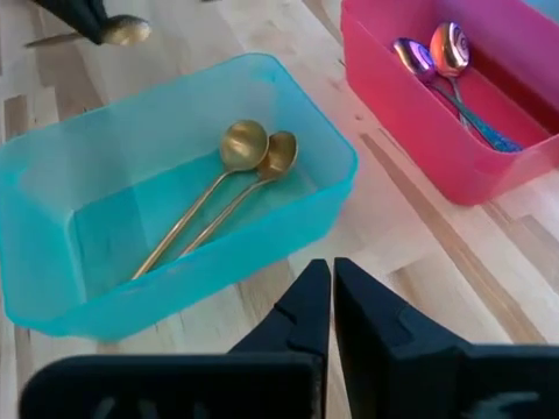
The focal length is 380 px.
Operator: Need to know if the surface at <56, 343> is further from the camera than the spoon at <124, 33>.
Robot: no
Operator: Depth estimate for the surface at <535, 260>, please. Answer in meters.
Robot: 0.240
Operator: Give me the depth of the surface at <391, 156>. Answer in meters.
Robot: 0.293
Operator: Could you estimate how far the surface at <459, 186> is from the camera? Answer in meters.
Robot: 0.249
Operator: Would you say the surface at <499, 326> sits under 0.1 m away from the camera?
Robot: no
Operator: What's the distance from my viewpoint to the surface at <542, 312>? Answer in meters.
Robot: 0.222
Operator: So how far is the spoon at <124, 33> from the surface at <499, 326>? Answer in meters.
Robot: 0.336
